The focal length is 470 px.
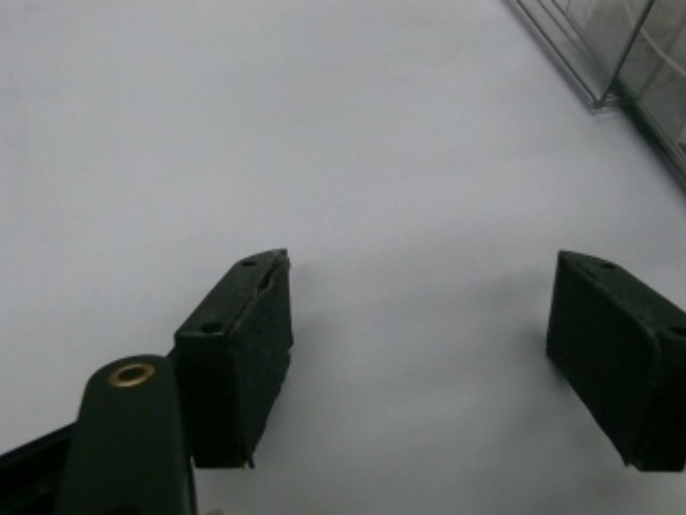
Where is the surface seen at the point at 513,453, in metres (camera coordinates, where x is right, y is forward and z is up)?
(0.036, 0.095, -0.041)

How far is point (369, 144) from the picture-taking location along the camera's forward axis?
0.142 meters

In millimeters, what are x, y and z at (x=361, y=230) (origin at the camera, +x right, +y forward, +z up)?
(5, 126, 7)

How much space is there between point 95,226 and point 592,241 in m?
0.135

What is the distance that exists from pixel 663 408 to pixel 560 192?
0.258 ft

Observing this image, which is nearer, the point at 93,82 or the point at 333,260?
the point at 333,260

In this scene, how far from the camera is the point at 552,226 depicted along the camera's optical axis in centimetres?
12.2

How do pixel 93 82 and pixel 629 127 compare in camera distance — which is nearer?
pixel 629 127

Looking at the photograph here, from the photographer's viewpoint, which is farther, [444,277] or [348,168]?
[348,168]

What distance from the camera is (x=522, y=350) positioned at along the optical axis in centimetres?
10.6

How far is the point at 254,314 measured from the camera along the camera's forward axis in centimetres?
7.6

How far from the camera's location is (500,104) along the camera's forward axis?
0.146 meters

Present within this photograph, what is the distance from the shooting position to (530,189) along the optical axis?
5.06 inches

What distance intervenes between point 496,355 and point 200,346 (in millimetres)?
69

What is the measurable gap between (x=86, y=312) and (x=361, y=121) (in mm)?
94

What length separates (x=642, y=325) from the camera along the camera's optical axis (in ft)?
0.209

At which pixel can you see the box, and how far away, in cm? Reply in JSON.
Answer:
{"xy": [669, 97], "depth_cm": 11.9}

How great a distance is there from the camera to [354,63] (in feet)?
0.527
